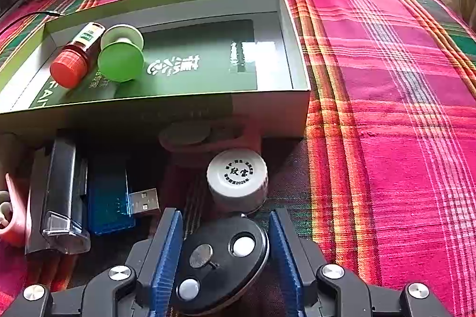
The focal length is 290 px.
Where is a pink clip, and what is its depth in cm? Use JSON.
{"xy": [6, 210], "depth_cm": 13.8}
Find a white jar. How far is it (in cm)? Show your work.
Pixel: (237, 179)
Opposite edges: (206, 180), (267, 180)
Size in pixels = 267 - 206 = 61 px
Real size ≈ 2.6 cm
Distance = focal length × real size / size in pixels = 290 × 2.6 / 61 = 12.4 cm
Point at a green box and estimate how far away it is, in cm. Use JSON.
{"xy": [272, 106], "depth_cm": 13.9}
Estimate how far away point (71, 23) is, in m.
0.254
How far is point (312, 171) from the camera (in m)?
0.143
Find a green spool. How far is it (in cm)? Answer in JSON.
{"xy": [122, 53], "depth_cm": 18.9}
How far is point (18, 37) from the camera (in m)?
0.337
